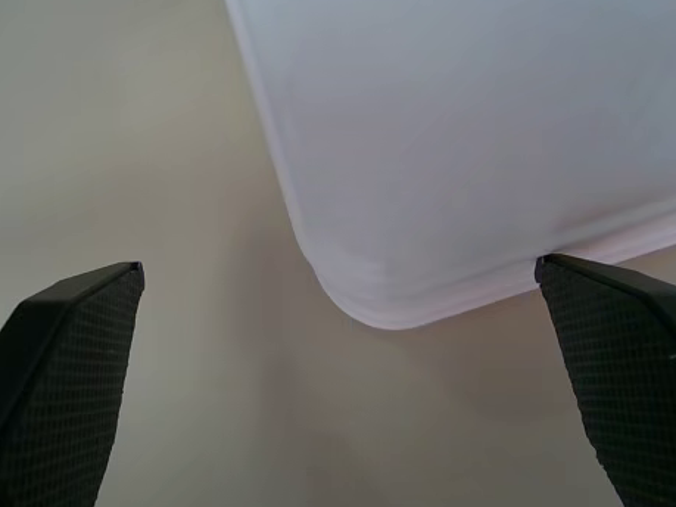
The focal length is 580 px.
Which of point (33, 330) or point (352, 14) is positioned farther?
point (352, 14)

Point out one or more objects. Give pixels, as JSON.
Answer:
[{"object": "box", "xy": [483, 95]}]

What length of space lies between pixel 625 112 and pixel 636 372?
51 millimetres

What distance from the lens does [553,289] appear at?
0.093 meters

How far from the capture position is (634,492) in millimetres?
77

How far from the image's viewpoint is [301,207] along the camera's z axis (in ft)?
0.343

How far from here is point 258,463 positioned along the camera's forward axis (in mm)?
112

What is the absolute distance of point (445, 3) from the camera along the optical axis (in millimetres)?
119

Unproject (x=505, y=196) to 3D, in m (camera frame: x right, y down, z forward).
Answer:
(0.028, -0.010, 0.100)

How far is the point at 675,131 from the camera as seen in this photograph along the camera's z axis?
0.103 m

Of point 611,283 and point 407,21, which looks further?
point 407,21

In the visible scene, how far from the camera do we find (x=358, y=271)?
101 mm

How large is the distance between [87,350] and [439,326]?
2.73 inches

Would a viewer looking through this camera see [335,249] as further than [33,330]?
Yes

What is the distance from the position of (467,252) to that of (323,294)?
38 millimetres

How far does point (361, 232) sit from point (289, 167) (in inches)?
0.76

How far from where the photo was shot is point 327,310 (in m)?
0.124

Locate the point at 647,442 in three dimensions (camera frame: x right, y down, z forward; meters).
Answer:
(0.037, 0.023, 0.074)
